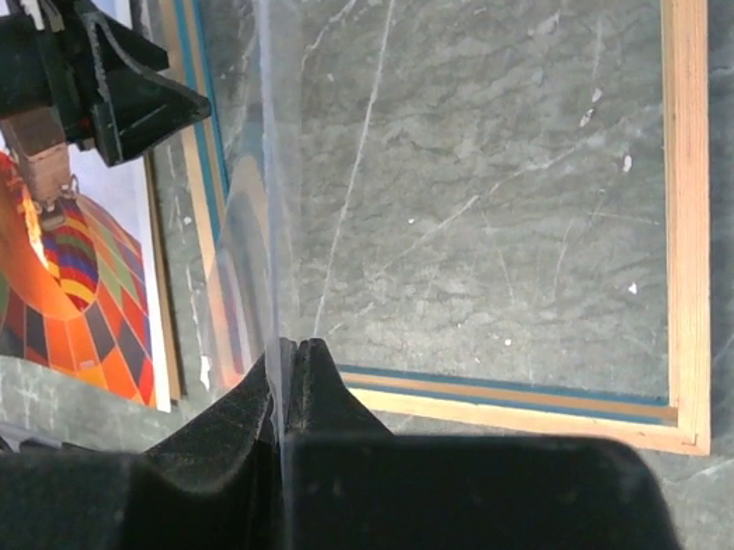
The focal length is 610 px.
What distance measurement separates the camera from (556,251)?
356 mm

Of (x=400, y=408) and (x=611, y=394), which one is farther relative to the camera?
(x=400, y=408)

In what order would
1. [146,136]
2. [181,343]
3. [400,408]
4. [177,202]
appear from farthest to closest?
[181,343] > [177,202] > [400,408] > [146,136]

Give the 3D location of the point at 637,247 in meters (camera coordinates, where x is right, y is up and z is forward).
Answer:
(0.144, 0.015, 0.334)

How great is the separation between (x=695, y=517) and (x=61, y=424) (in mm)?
627

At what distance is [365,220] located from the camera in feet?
1.351

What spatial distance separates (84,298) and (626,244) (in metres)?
0.492

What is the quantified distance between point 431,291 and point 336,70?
0.513 feet

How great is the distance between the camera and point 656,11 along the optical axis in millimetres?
304

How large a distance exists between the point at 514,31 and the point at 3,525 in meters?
0.354

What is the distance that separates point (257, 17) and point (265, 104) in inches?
2.30

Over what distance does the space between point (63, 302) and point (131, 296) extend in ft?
0.358

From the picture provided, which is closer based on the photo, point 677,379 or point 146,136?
point 677,379

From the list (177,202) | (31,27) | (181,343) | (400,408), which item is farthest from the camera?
(181,343)

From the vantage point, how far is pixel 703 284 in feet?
1.033

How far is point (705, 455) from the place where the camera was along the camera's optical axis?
1.125ft

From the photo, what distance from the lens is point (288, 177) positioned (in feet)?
1.426

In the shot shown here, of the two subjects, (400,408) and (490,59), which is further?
(400,408)

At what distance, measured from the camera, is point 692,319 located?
321 mm

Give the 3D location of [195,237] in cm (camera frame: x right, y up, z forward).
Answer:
(-14.2, 3.1, 49.5)

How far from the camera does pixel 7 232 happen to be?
0.631 meters

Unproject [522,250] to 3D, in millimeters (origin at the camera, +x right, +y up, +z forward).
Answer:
(91, 15, 365)

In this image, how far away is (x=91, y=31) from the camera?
322 mm
